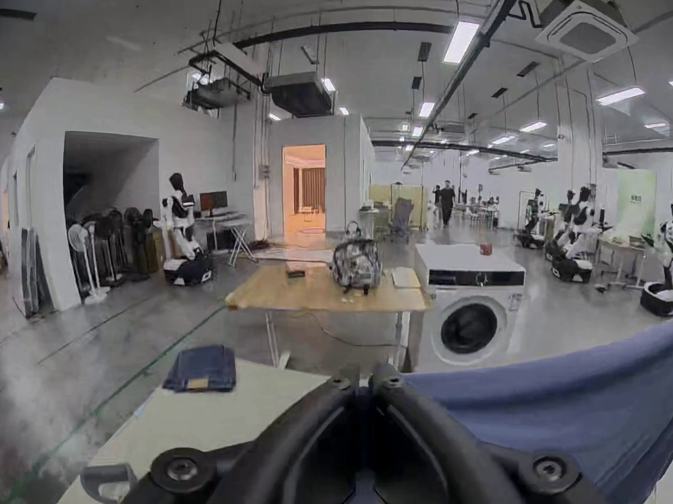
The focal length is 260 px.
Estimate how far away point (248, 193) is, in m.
5.483
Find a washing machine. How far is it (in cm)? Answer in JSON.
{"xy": [472, 319], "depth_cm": 137.1}
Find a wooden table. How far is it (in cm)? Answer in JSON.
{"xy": [325, 298], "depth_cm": 121.1}
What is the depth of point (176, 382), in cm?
67.6
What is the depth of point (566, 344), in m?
1.832
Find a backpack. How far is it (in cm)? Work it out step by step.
Pixel: (355, 265)
Endpoints: (336, 245), (378, 284)
Size in pixels = √((378 − 336)² + (284 − 245)²) = 57 px
Physical size ≈ 29.7 cm
Depth = focal length × physical size ÷ size in pixels = 260 × 29.7 ÷ 57 = 135.5 cm
